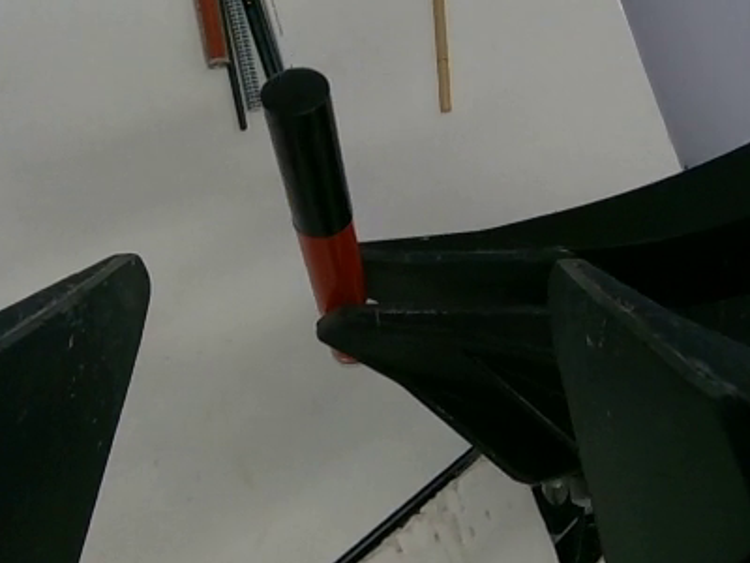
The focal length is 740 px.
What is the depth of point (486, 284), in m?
0.185
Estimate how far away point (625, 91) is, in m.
0.686
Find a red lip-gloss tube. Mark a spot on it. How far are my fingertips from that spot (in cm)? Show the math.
Where the fingertips would meet: pixel (347, 271), depth ~ 14.9 cm
Red lip-gloss tube: pixel (297, 100), depth ~ 13.5 cm
Forward = object depth - fingertip depth = 13.5 - 14.9 = -1.4 cm
Right of the fingertips ~ -0.9 cm
Down from the fingertips ~ -3.3 cm
Straight-line distance = sqrt(forward**2 + right**2 + down**2) = sqrt((-1.4)**2 + (-0.9)**2 + (-3.3)**2) = 3.7 cm
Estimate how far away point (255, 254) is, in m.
0.426
